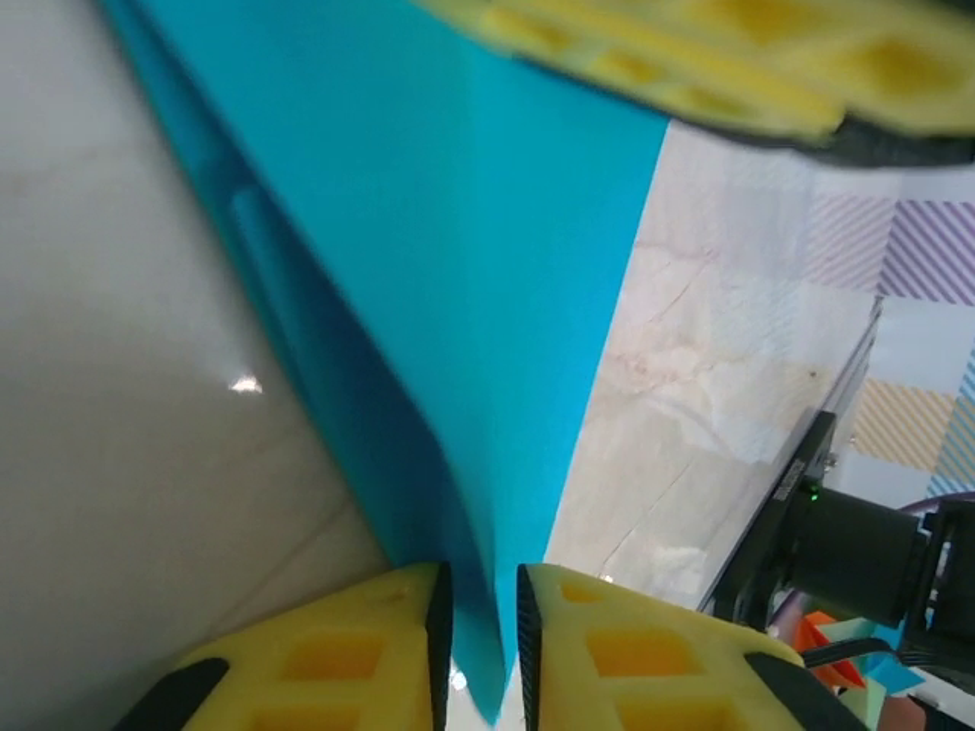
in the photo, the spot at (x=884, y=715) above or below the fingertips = below
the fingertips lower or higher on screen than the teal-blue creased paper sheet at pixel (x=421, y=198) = lower
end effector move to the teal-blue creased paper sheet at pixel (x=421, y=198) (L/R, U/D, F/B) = left 8 mm, up 58 mm and forward 9 mm
